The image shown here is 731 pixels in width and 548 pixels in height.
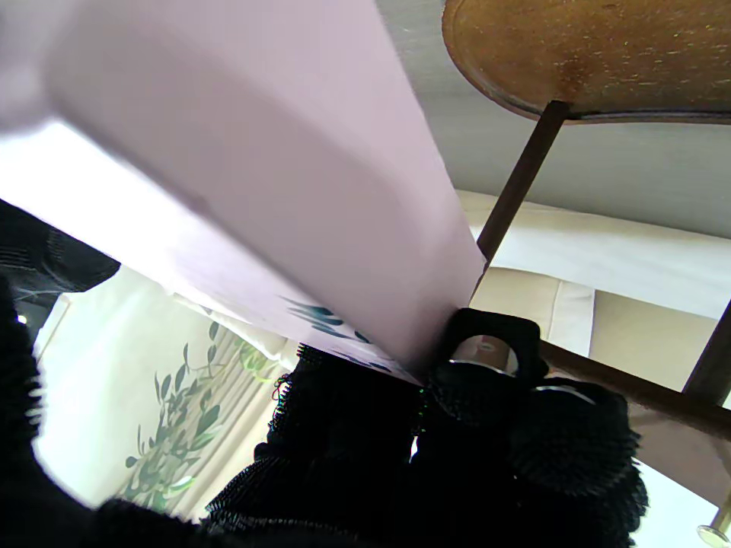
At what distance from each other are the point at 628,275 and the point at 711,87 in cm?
20.1

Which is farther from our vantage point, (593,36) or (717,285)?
(717,285)

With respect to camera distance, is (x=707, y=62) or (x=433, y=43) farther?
(x=433, y=43)

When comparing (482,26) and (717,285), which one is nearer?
(482,26)

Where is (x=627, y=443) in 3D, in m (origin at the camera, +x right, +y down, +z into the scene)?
(0.050, 0.032, 0.081)

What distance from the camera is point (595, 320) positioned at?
378 millimetres

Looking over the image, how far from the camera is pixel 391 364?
0.343ft

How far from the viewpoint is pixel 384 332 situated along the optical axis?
0.304 ft

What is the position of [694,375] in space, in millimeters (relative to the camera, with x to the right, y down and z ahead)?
(140, 44, 185)

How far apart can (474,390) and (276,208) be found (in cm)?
5.9

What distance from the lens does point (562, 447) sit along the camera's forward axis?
8.0 centimetres

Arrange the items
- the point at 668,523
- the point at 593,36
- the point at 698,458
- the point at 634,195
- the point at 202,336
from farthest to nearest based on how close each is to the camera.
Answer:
the point at 202,336 → the point at 634,195 → the point at 668,523 → the point at 593,36 → the point at 698,458

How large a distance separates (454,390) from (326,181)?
0.054 metres

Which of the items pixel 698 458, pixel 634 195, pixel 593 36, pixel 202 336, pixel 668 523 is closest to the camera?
pixel 698 458

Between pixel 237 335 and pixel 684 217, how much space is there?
22.88 inches

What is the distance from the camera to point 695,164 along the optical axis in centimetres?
29.9

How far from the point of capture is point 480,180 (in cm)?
50.9

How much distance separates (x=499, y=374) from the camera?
95 millimetres

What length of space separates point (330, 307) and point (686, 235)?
42.1cm

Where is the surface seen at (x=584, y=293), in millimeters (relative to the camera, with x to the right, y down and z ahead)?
(198, 18, 393)

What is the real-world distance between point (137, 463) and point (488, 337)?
0.772 meters

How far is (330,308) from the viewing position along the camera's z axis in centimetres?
7.8

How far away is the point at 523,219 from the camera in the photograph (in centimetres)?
46.3
